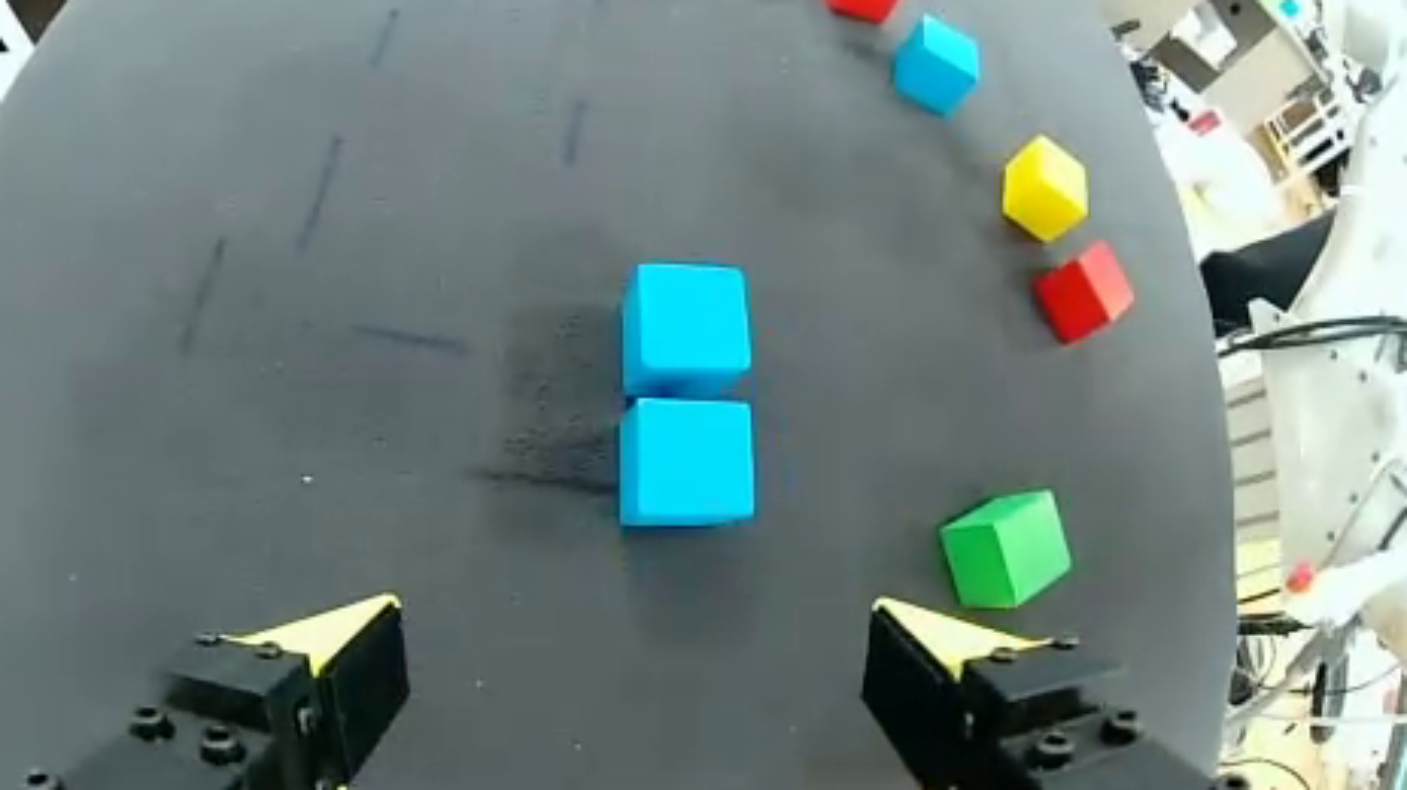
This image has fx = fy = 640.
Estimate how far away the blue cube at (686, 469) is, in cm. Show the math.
Actual size ≈ 3.1 cm
Edges: (686, 402), (686, 524)
Apparent size = 524 - 402 = 122 px
Distance from the camera = focal length * actual size / apparent size = 640 * 3.1 / 122 = 16.3 cm
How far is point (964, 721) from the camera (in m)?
0.067
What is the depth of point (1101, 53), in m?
0.333
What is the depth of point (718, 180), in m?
0.222
